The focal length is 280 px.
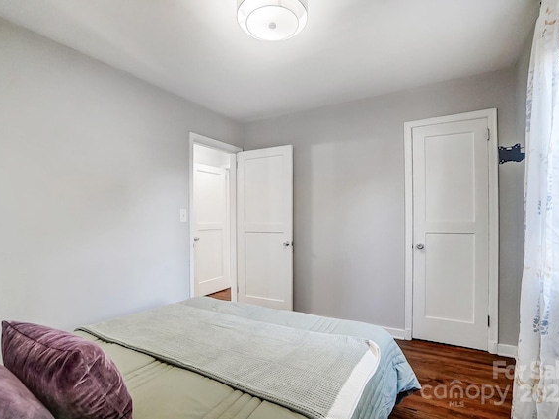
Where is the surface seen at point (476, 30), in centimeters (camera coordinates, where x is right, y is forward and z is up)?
(137, 193, 125)

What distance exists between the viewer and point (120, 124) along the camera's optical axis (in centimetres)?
237

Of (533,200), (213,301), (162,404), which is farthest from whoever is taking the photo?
(213,301)

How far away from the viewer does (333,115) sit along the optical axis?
3212mm

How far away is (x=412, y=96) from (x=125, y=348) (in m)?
3.16

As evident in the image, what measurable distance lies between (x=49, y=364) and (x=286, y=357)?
2.86ft

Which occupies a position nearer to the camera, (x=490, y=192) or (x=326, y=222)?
(x=490, y=192)

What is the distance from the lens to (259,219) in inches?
139

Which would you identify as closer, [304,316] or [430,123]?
[304,316]

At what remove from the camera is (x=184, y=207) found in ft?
9.59

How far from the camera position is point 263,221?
3.51 meters

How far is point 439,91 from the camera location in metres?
2.71

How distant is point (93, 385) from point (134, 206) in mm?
1924

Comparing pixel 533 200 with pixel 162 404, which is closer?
pixel 162 404

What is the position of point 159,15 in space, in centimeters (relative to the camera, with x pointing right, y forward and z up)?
(-75, 174, 122)

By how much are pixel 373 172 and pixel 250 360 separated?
2.34 m

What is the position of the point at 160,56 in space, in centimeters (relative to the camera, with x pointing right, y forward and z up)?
(-95, 220, 121)

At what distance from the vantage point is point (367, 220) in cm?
301

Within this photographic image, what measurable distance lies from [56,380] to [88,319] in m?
1.65

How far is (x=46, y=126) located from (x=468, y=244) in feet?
11.7

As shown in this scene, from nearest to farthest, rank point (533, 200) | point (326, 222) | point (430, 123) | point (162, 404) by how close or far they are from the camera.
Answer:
point (162, 404)
point (533, 200)
point (430, 123)
point (326, 222)

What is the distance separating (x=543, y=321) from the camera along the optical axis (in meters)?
1.41

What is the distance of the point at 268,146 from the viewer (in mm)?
3652
